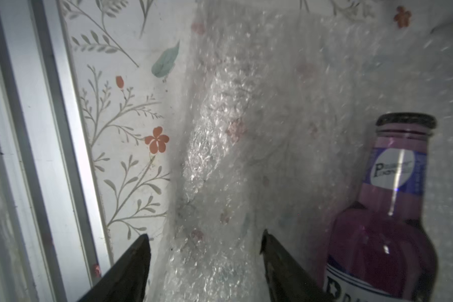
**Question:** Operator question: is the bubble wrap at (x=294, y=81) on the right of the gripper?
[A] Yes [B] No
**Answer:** A

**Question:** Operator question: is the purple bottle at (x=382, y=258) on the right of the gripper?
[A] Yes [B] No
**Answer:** A

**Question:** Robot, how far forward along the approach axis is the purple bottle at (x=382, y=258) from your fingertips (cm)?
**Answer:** 0.8 centimetres

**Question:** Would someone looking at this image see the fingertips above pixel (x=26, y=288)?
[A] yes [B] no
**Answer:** A

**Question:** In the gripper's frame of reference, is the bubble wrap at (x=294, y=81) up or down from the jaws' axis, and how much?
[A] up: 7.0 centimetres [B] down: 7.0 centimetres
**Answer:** A

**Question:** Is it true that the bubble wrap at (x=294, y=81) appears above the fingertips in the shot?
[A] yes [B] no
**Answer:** A

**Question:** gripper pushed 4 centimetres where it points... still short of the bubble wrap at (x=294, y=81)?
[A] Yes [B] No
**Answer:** A

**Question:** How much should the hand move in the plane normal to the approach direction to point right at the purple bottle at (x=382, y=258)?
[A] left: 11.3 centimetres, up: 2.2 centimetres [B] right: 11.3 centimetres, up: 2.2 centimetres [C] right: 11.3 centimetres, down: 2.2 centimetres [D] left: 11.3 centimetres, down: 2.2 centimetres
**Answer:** C

